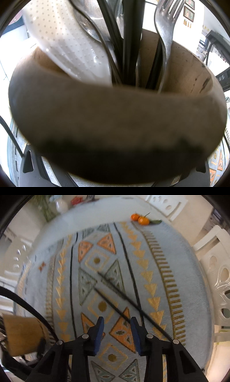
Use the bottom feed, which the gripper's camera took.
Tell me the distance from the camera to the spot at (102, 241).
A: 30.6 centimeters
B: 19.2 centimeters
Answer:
B
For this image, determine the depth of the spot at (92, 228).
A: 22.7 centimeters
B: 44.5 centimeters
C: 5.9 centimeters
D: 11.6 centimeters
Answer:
A
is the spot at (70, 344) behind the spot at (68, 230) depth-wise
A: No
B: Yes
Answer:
A
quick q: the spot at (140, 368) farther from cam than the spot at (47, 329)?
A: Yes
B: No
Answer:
B
